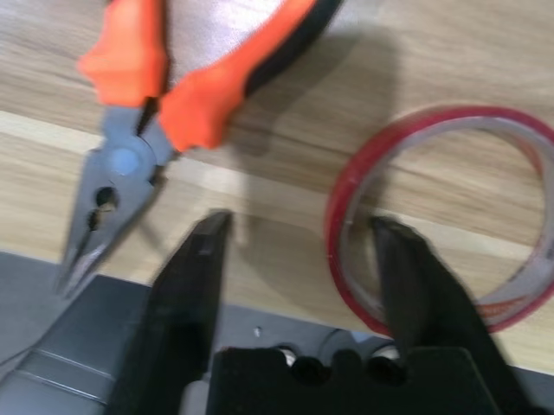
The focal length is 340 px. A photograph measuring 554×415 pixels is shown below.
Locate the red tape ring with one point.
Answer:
(451, 217)

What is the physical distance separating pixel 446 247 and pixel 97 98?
140 millimetres

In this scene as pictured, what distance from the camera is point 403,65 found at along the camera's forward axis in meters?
0.112

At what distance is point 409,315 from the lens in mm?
90

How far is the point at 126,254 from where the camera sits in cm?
13.5

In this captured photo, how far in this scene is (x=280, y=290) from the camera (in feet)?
0.452

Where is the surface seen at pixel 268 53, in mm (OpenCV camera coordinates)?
(-1, -47, 103)

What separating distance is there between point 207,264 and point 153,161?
0.047m

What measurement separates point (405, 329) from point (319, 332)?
0.822m

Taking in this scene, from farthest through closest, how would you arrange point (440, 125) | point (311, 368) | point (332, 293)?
point (332, 293)
point (440, 125)
point (311, 368)

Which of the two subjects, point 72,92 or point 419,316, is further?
point 72,92

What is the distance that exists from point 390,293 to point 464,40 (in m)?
0.085

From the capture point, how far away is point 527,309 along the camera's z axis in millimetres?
129

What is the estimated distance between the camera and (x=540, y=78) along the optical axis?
0.112 m

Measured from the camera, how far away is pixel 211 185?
0.126 meters

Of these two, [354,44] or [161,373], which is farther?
[354,44]

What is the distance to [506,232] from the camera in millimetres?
129

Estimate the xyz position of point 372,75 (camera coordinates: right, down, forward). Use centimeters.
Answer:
(3.4, -4.4, 11.3)
